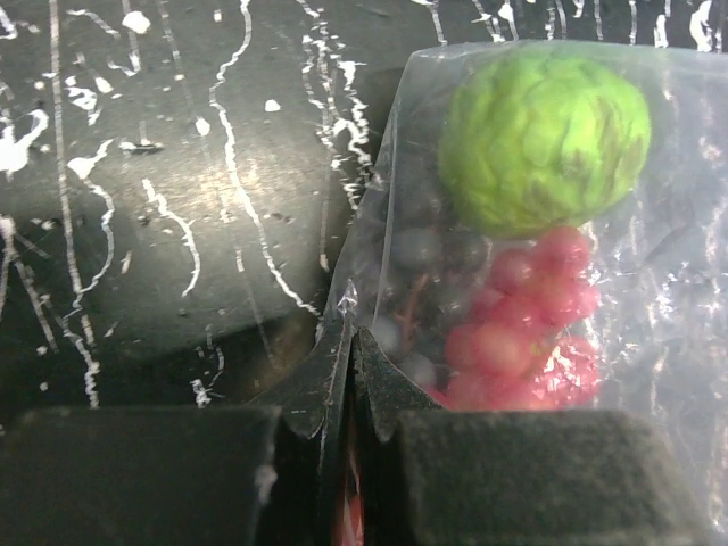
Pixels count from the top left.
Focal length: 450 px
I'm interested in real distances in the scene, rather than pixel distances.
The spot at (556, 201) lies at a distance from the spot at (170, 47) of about 13.9 cm.
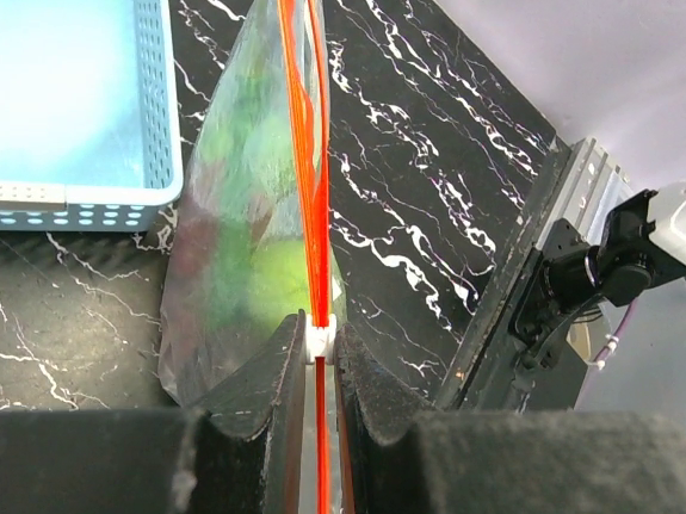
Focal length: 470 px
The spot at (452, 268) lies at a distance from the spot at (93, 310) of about 33.8 cm.
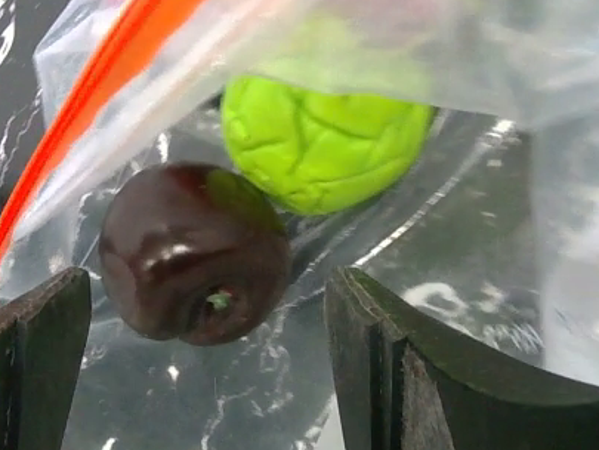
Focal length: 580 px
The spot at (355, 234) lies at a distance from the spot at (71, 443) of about 19.0 cm.
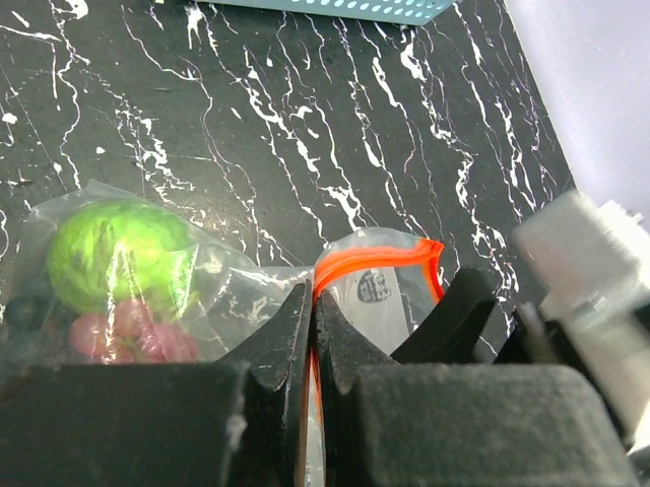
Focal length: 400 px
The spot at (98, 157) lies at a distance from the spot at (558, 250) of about 25.7 cm.
